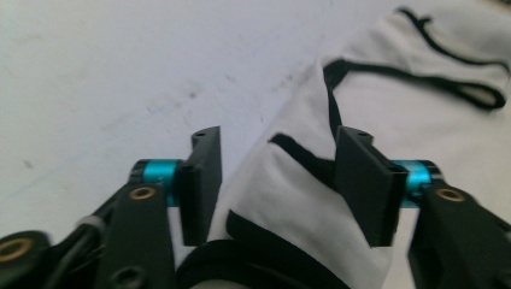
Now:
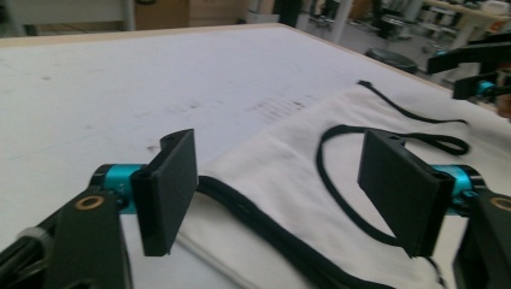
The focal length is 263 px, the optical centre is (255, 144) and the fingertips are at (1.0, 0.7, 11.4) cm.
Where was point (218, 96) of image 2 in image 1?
[227, 68]
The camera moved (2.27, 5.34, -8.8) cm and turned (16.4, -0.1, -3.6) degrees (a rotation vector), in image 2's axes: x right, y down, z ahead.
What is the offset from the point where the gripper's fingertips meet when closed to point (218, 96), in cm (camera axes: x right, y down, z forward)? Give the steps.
Same point in image 1: (227, 68)
Lens distortion: small
Corrected for the turn = (227, 68) rotated by (-16.4, 0.1, 3.6) degrees = (231, 144)
Disparity in y = 144 - 96 = 48 px
Pixels from centre = 144 - 144 = 0 px
Depth = (focal length × move down - pixels from centre × move ahead) / disparity = (263 × 5.34 - 0 × (-8.8)) / 48 = (1404.42 - 0) / 48 = 1404.42 / 48 = 29.3 cm
Right of the camera = (x - centre x) × depth / focal length = (218 - 255) × 29.3 / 263 = -4.1 cm
Down from the camera = (y - centre y) × depth / focal length = (96 - 144) × 29.3 / 263 = -5.3 cm
From the fingertips = (right, down, depth) - fingertips = (-4.1, -5.3, 29.3) - (1.0, 0.7, 11.4) = (-5.1, -6.0, 17.9) cm
Would the fingertips close on that exact spot? no
